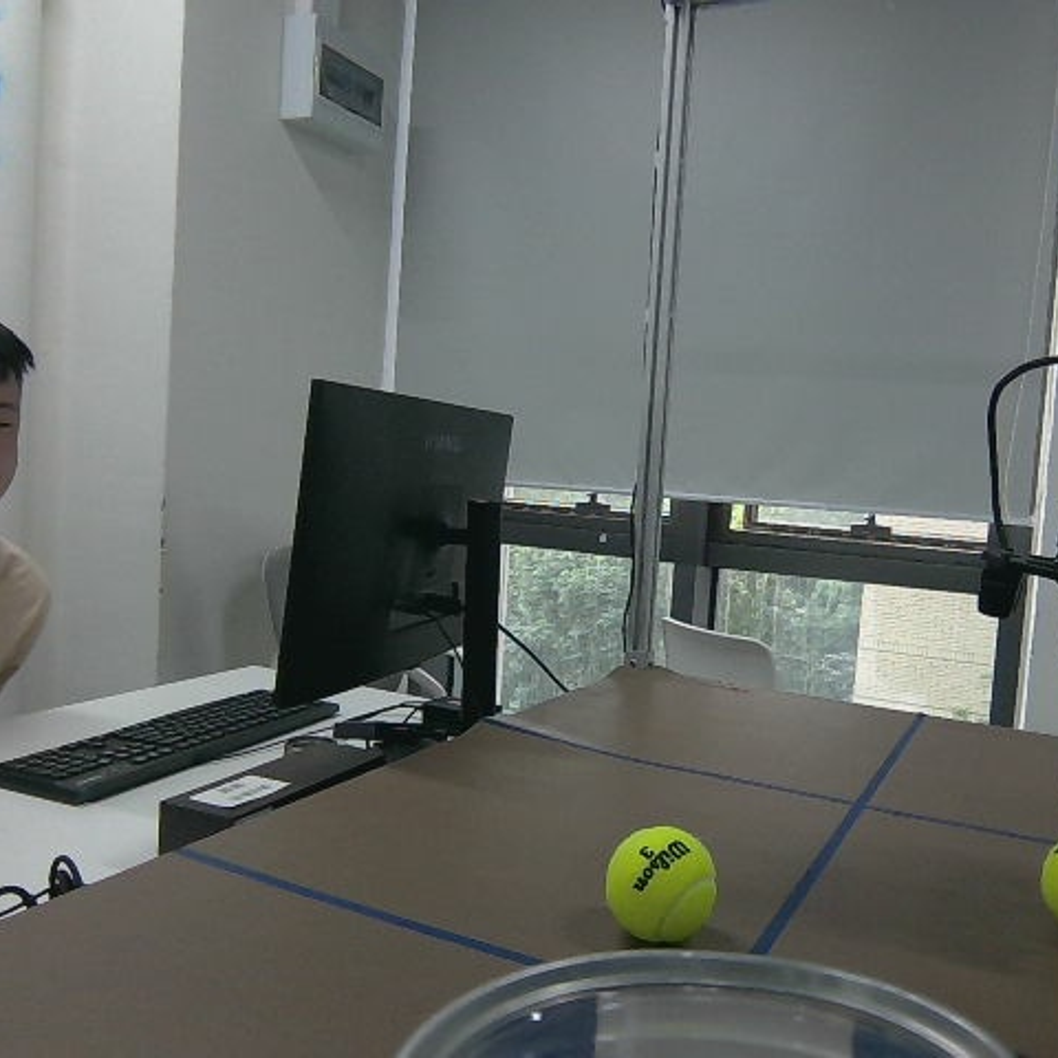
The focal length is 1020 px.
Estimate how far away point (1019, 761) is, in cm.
108.7
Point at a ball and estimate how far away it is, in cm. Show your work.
Position in the image: (662, 882)
Edge pixels: (661, 825), (661, 942)
Size in pixels = 942 - 825 = 117 px
Physical size ≈ 6.7 cm
Distance from the camera = focal length × physical size / size in pixels = 1020 × 6.7 / 117 = 58.4 cm
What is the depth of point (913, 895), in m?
0.73
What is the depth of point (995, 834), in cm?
86.2
